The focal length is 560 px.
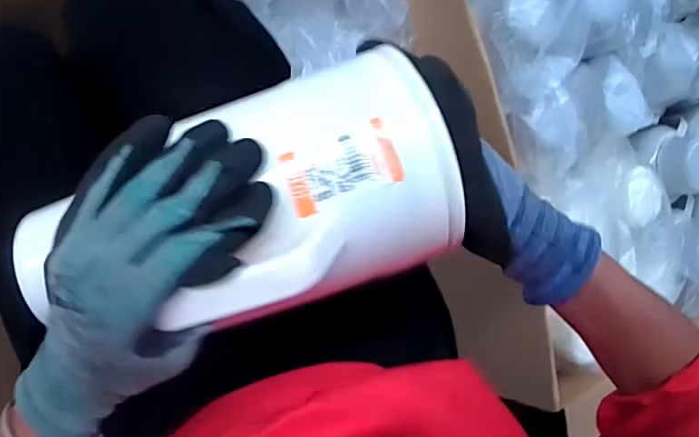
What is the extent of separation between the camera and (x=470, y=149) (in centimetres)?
28.1

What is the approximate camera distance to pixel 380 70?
28.7 centimetres

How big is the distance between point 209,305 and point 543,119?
497mm

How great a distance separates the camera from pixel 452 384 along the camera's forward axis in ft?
1.354

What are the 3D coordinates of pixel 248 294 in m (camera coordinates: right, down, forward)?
(-0.043, 0.034, 0.240)

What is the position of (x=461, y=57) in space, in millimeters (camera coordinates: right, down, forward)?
(133, -173, 600)

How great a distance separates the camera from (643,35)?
0.654 meters

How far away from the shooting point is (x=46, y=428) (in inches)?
9.56

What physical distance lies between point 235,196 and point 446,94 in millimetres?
119

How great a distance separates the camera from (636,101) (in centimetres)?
64.6

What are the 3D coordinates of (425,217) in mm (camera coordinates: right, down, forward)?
(39, 0, 284)

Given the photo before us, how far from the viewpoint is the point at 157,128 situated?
0.830 ft

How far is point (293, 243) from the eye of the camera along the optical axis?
0.252m

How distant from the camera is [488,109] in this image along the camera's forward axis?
1.954ft
